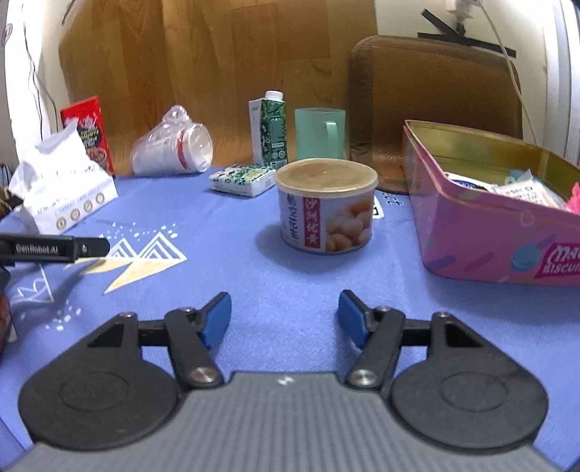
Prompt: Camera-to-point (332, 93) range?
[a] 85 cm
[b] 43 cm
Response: [b]

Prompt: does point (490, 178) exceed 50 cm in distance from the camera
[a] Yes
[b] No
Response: [b]

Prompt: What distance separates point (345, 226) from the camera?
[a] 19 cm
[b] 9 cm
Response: [a]

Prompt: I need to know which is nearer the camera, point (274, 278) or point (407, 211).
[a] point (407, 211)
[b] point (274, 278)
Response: [b]

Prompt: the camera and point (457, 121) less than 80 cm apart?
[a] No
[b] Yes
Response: [b]

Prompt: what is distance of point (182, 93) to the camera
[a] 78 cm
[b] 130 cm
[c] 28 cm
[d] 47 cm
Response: [d]

